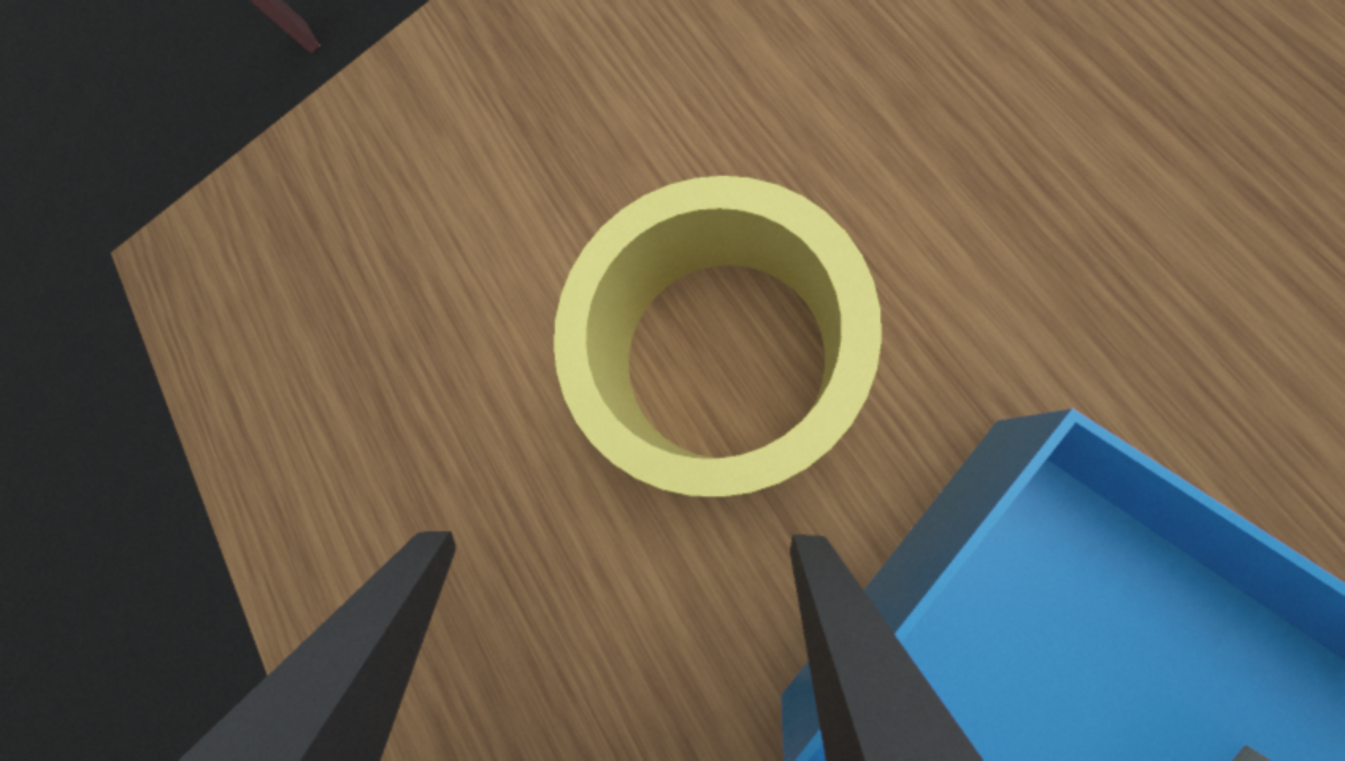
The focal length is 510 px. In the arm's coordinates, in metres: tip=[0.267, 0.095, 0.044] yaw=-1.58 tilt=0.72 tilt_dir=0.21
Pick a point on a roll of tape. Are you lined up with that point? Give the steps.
Roll of tape: pixel (682, 248)
Where the gripper would land if lowered straight down: (678, 508)
Offset right in the image ≈ 0.005 m
Offset up in the image ≈ 0.093 m
Image right, in the arm's axes = (cos(yaw), sin(yaw)) = (cos(-1.58), sin(-1.58)) = (-0.009, -1.000)
Image up, in the arm's axes = (-sin(yaw), cos(yaw)) = (1.000, -0.009)
Move = offset right * image right + offset up * image up = 0.005 * (-0.009, -1.000) + 0.093 * (1.000, -0.009) = (0.093, -0.006) m
Goal = tip + move = (0.267, 0.095) + (0.093, -0.006) = (0.360, 0.089) m
Distance to move = sqrt(0.093^2 + (-0.006)^2) = 0.093 m
Lined up (within 0.02 m)? 0.093 >= 0.02, so no
